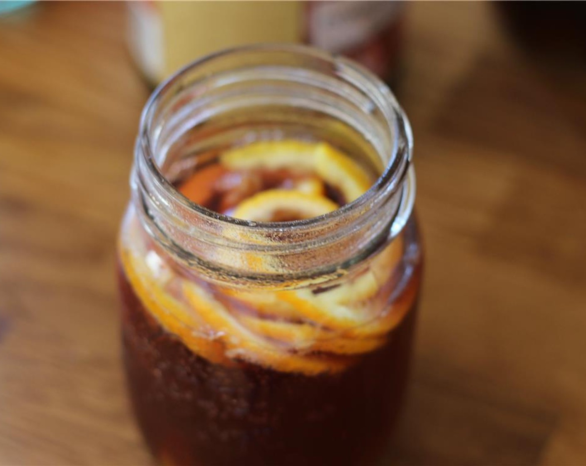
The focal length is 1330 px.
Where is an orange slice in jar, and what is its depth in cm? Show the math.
Location: (254, 342)
Edge pixels: (183, 292), (336, 371)
Apparent size = √((336 - 183)² + (371 - 292)²) = 172 px
Physical size ≈ 5.0 cm
Distance = focal length × physical size / apparent size = 1330 × 5.0 / 172 = 38.7 cm
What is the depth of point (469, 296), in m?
0.52
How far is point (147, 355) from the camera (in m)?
0.41
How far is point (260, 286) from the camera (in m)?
0.38
